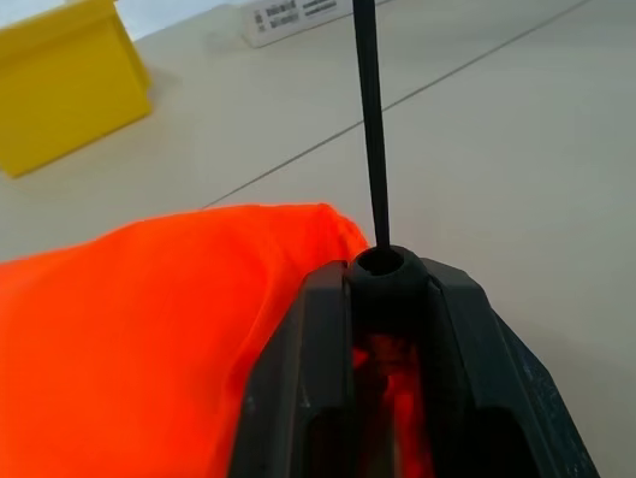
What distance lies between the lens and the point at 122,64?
31.4cm

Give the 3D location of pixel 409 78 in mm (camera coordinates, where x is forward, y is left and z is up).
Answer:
(269, -52, 91)

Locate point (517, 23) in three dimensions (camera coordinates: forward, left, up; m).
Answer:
(0.294, -0.126, 0.137)

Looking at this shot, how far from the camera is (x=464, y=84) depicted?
0.245 m

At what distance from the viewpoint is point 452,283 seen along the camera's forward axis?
0.080 metres

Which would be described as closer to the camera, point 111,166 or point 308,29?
point 111,166

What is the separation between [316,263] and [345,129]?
0.144 meters

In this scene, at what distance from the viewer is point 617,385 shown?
102mm

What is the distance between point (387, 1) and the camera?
402mm

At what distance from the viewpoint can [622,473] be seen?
0.284 feet

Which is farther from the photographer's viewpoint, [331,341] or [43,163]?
[43,163]

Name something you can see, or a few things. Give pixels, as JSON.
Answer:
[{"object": "black cord stopper", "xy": [385, 267]}]

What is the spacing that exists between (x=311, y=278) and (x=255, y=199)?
130mm

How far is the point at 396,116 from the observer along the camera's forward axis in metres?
0.238

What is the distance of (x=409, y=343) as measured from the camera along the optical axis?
8.7 cm

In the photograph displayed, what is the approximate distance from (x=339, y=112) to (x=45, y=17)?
18.3 cm

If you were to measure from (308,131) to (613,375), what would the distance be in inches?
7.31

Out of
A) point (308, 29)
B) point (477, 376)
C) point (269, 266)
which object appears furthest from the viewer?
point (308, 29)
